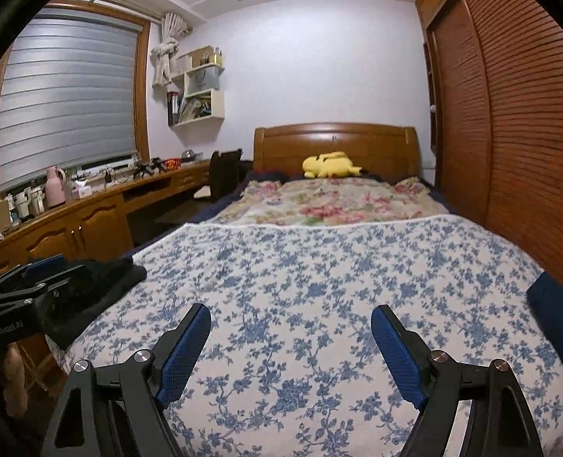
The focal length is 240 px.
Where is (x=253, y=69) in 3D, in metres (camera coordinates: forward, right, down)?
(1.991, -0.289, -1.585)

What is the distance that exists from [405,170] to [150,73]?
9.995 ft

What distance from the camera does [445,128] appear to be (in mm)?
998

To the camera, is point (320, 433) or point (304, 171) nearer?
point (320, 433)

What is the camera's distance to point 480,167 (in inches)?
28.28

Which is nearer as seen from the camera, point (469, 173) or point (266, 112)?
point (469, 173)

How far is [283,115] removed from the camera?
6.723 feet

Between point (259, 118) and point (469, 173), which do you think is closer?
point (469, 173)

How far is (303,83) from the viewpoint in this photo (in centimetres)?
193.6

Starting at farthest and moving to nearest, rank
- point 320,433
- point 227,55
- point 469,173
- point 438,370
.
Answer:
point 227,55 > point 469,173 > point 320,433 > point 438,370

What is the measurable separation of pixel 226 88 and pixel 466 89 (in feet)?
6.934

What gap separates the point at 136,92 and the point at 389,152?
282.0 cm

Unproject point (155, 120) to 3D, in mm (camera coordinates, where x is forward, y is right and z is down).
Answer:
(2303, -1463, -1268)

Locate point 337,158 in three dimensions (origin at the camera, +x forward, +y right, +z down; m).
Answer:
(1.894, 0.459, -0.585)

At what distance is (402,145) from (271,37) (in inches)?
66.51

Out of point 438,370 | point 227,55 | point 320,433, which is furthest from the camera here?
point 227,55

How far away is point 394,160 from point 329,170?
0.642m

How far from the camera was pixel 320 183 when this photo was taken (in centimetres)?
187.2

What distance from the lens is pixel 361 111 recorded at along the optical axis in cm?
188.3

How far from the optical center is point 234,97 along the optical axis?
2.099 metres

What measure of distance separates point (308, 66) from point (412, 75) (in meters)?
0.973

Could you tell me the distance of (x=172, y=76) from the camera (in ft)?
7.136

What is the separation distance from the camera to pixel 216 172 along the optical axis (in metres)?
1.712
